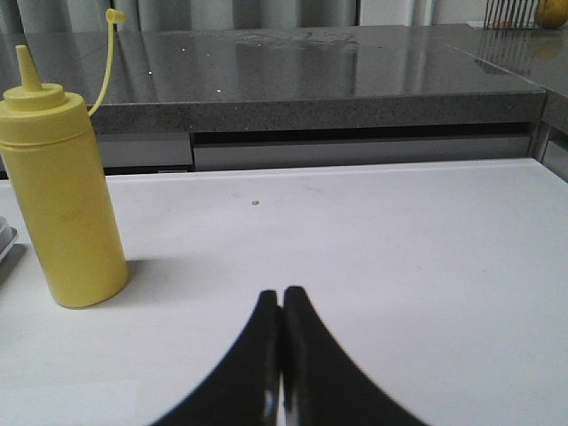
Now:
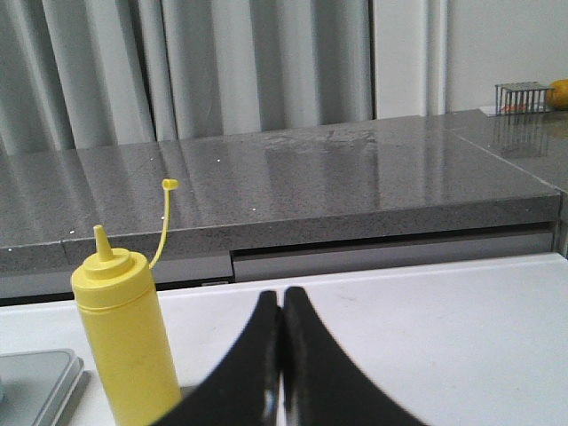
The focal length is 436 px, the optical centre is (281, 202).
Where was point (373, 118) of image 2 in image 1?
[355, 25]
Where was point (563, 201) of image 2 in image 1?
[547, 99]
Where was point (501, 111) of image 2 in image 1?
[489, 25]
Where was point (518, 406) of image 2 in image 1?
[483, 286]
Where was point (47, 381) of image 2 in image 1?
out of view
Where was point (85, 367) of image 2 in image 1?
[19, 238]
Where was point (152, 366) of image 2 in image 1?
[90, 223]
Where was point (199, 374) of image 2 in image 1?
[149, 250]
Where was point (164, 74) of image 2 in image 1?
out of view
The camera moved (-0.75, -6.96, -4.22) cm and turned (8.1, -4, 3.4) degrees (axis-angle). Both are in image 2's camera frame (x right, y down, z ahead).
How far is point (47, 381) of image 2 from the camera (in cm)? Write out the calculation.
Match in image 1: out of view, so can't triangulate
Depth by eye ≈ 43.1 cm
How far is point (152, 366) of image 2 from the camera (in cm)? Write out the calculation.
Match in image 1: (90, 223)
Lens distortion: small
Corrected for the turn = (90, 223) rotated by (-8.1, 4, -3.4) degrees = (126, 295)
Disparity in y = 295 - 366 = -71 px
Pixels from centre = 295 - 202 = 93 px
Depth = (focal length · move down - pixels from centre · move ahead) / disparity = (436 · (-6.96) - 93 · (-4.22)) / (-71) = (-3034.56 - (-392.46)) / (-71) = -2642.1 / (-71) = 37.2 cm
